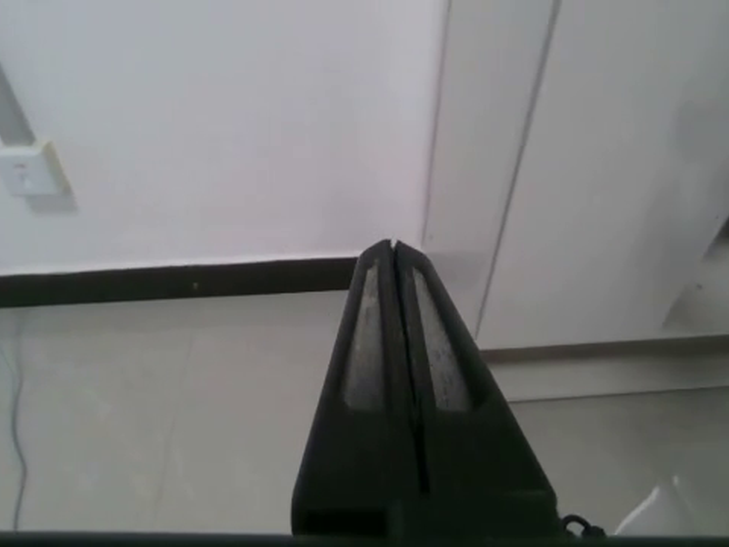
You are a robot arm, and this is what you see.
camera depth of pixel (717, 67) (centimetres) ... 34.7
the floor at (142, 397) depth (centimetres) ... 59.6
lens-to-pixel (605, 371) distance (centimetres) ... 63.9
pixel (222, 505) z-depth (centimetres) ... 51.8
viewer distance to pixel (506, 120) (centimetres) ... 38.7
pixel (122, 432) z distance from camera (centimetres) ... 56.6
